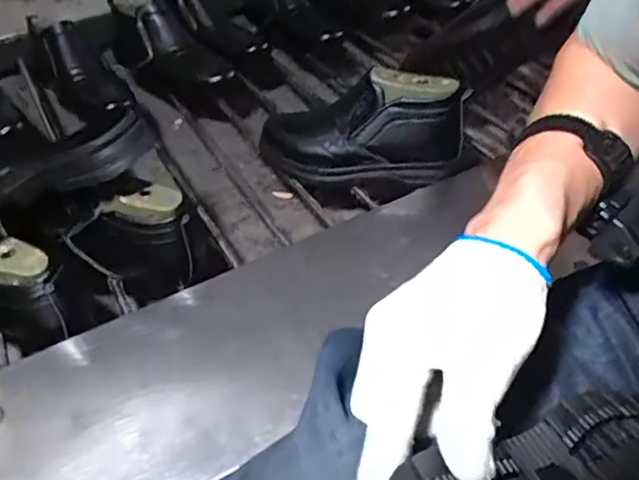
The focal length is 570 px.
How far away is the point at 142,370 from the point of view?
0.54 m

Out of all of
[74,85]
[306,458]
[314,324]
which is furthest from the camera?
[74,85]

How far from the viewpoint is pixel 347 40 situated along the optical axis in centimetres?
108.3

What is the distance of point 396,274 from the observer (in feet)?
2.12

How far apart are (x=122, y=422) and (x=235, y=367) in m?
0.11

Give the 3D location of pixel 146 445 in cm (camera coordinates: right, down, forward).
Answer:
(-14.7, 17.5, 48.6)

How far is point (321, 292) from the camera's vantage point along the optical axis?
24.48 inches

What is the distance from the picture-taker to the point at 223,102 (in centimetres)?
102.8

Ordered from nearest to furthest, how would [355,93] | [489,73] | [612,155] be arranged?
1. [612,155]
2. [355,93]
3. [489,73]

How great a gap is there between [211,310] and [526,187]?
13.73 inches

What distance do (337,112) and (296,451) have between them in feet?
1.61

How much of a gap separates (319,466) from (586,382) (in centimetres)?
20.3

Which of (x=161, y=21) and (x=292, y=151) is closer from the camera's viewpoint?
(x=292, y=151)

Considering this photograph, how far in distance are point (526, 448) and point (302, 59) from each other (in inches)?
34.07

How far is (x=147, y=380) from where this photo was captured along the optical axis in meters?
0.53

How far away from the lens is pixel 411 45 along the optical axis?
3.998 ft

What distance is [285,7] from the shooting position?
98.5 cm

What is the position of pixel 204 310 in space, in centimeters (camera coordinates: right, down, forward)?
(-11.8, 7.3, 58.7)

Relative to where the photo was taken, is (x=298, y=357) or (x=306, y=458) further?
(x=298, y=357)

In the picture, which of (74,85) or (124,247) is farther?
(74,85)

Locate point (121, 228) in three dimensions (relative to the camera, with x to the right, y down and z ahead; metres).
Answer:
(-0.207, -0.012, 0.599)

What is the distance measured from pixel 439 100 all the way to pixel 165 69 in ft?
1.70

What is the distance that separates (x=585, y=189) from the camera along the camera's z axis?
375mm
